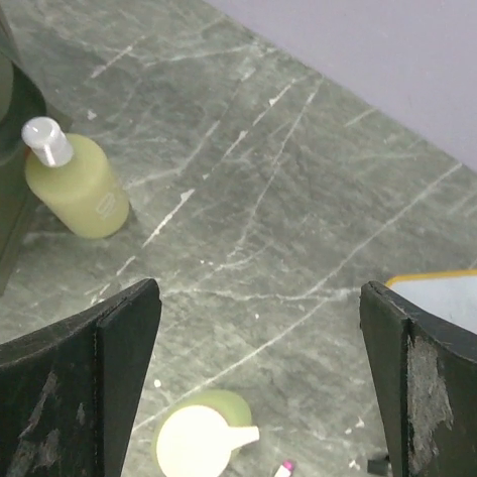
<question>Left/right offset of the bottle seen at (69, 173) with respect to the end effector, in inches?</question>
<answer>Left 7.5 inches</answer>
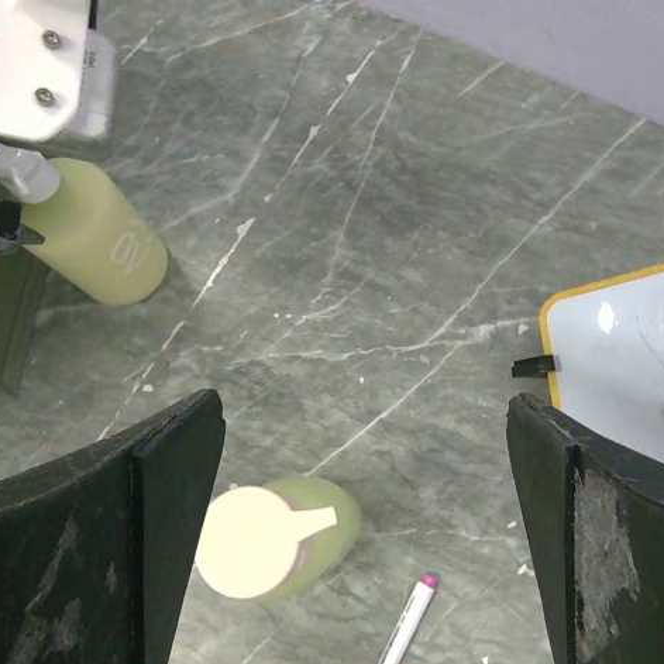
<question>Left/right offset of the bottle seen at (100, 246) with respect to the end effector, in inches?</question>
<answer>Left 8.0 inches</answer>
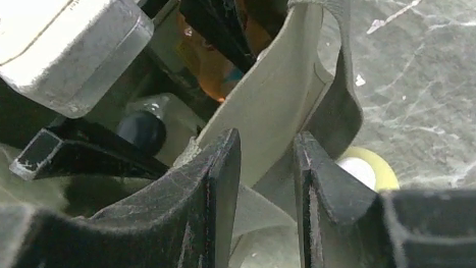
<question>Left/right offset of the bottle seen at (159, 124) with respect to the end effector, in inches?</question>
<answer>Left 3.4 inches</answer>
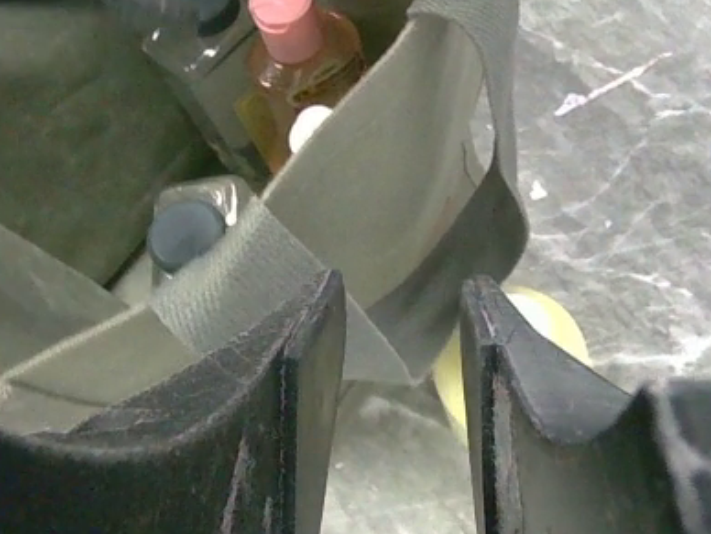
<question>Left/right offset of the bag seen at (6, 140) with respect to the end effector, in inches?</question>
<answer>Left 8.6 inches</answer>
